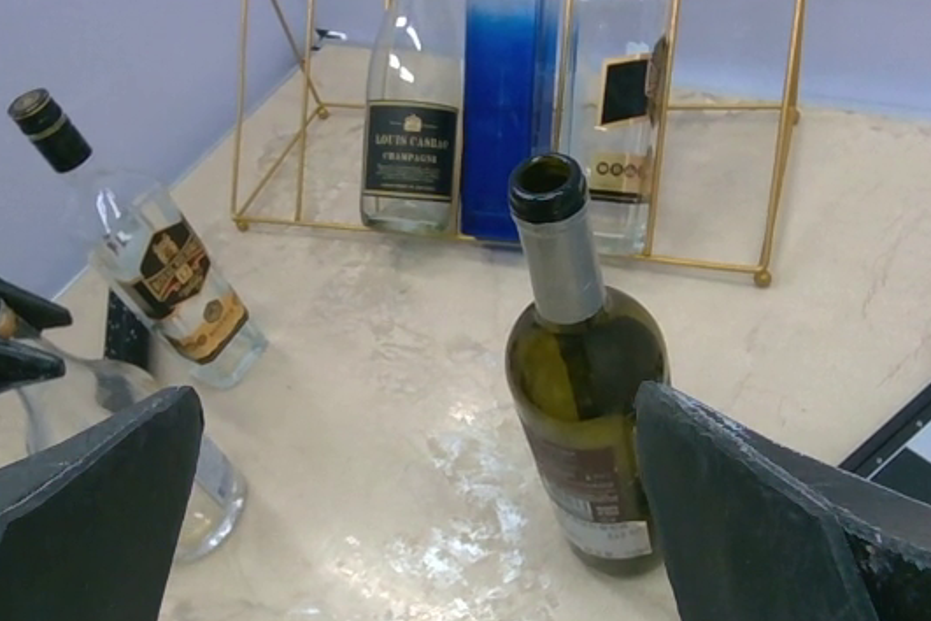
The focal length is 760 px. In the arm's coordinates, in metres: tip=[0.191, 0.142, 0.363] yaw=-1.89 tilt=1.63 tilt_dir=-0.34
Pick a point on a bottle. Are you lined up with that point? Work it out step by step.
Bottle: at (588, 349)
Spot straight below the gripper: below the image
Offset right in the image ≈ 0.036 m
Offset up in the image ≈ 0.132 m
Image right, in the arm's axes = (cos(yaw), sin(yaw)) = (cos(-1.89), sin(-1.89)) = (-0.314, -0.949)
Image up, in the arm's axes = (-sin(yaw), cos(yaw)) = (0.949, -0.314)
Move = offset right × image right + offset up × image up = 0.036 × (-0.314, -0.949) + 0.132 × (0.949, -0.314) = (0.114, -0.076) m
Goal = tip + move = (0.191, 0.142) + (0.114, -0.076) = (0.305, 0.066) m
Length of the move = √(0.114² + (-0.076)²) = 0.137 m
Lined up (within 0.02 m)? 0.137 ≥ 0.02, so no
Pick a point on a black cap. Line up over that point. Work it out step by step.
Black cap: at (35, 111)
Spot straight below the gripper: below the image
Offset right in the image ≈ -0.262 m
Offset up in the image ≈ 0.344 m
Image right, in the arm's axes = (cos(yaw), sin(yaw)) = (cos(-1.89), sin(-1.89)) = (-0.314, -0.949)
Image up, in the arm's axes = (-sin(yaw), cos(yaw)) = (0.949, -0.314)
Move = offset right × image right + offset up × image up = -0.262 × (-0.314, -0.949) + 0.344 × (0.949, -0.314) = (0.409, 0.141) m
Goal = tip + move = (0.191, 0.142) + (0.409, 0.141) = (0.600, 0.283) m
Length of the move = √(0.409² + 0.141²) = 0.433 m
Lined up before the move (within 0.02 m)? 0.433 ≥ 0.02, so no
